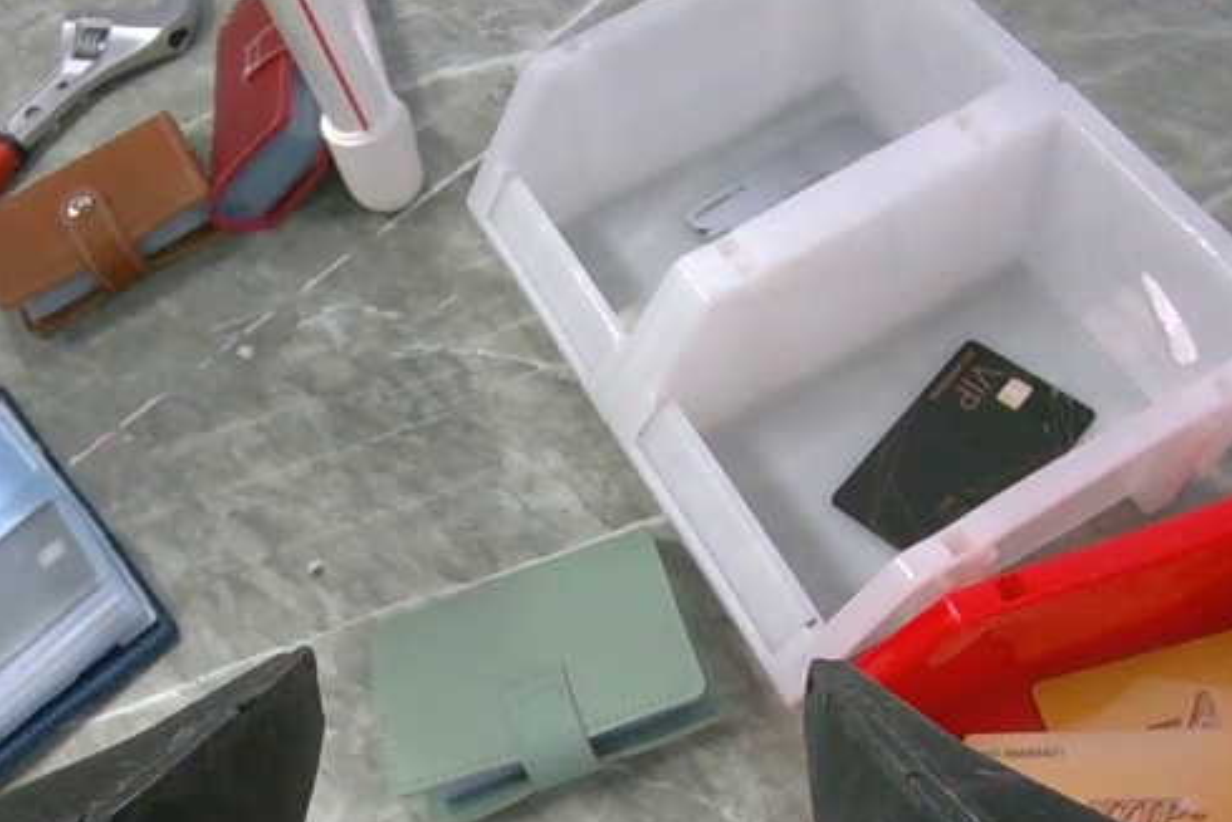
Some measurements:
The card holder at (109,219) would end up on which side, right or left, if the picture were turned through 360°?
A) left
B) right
A)
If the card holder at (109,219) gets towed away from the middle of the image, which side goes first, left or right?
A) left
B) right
A)
